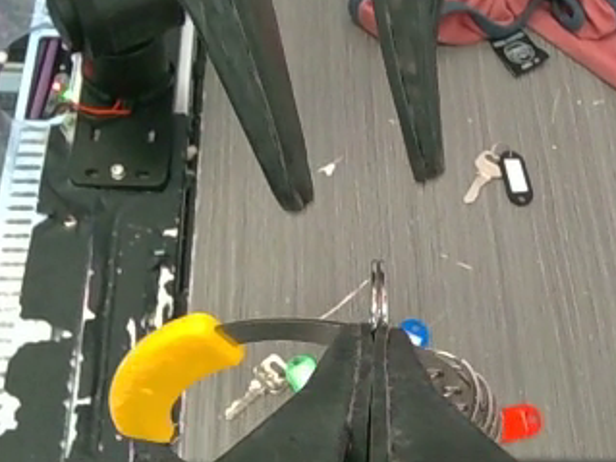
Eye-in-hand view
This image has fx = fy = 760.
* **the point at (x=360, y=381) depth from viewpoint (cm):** 10.9
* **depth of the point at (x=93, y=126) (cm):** 58.3
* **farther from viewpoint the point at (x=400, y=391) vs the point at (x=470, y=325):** point at (x=470, y=325)
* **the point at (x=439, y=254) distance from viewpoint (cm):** 56.1
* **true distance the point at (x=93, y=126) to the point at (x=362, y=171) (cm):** 20.3
